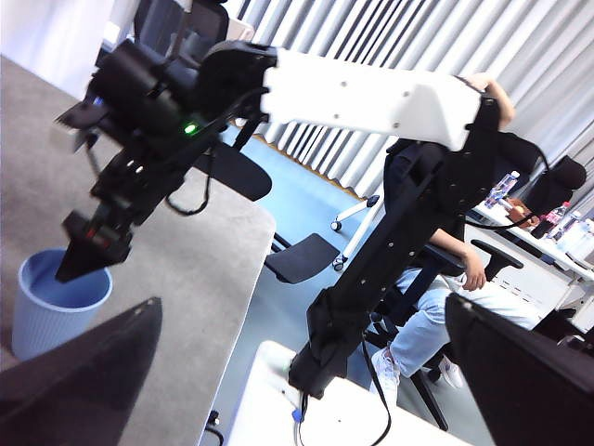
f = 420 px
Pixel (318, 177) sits 3496 millimetres from the camera.
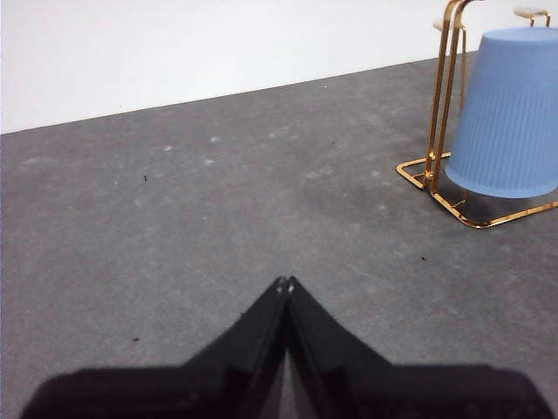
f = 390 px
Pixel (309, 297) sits 113 millimetres from the camera.
